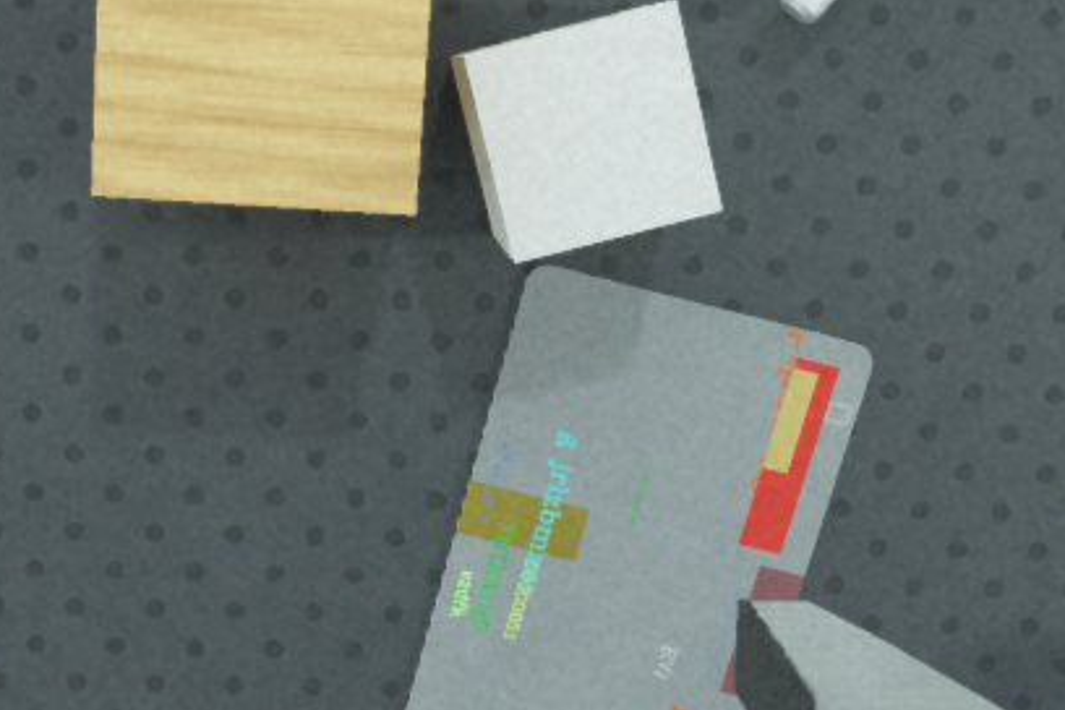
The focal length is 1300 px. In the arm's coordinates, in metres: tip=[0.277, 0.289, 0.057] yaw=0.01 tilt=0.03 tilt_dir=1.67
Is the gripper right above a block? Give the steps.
Block: at (588, 131)
Where the gripper would land: (312, 463)
Offset right in the image ≈ 0.038 m
Offset up in the image ≈ 0.052 m
Image right, in the arm's axes = (cos(yaw), sin(yaw)) = (cos(0.01), sin(0.01)) = (1.000, 0.010)
Image up, in the arm's axes = (-sin(yaw), cos(yaw)) = (-0.010, 1.000)
Move = offset right · image right + offset up · image up = 0.038 · (1.000, 0.010) + 0.052 · (-0.010, 1.000) = (0.037, 0.052) m
Goal = tip + move = (0.277, 0.289) + (0.037, 0.052) = (0.314, 0.341) m
Distance to move = √(0.037² + 0.052²) = 0.064 m
Lined up (within 0.02 m)? 0.064 ≥ 0.02, so no
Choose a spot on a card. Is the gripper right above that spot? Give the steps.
Card: at (625, 557)
Where the gripper would land: (312, 463)
Offset right in the image ≈ 0.048 m
Offset up in the image ≈ -0.015 m
Image right, in the arm's axes = (cos(yaw), sin(yaw)) = (cos(0.01), sin(0.01)) = (1.000, 0.010)
Image up, in the arm's axes = (-sin(yaw), cos(yaw)) = (-0.010, 1.000)
Move = offset right · image right + offset up · image up = 0.048 · (1.000, 0.010) + (-0.015) · (-0.010, 1.000) = (0.048, -0.015) m
Goal = tip + move = (0.277, 0.289) + (0.048, -0.015) = (0.325, 0.274) m
Distance to move = √(0.048² + (-0.015)²) = 0.050 m
Lined up (within 0.02 m)? 0.050 ≥ 0.02, so no
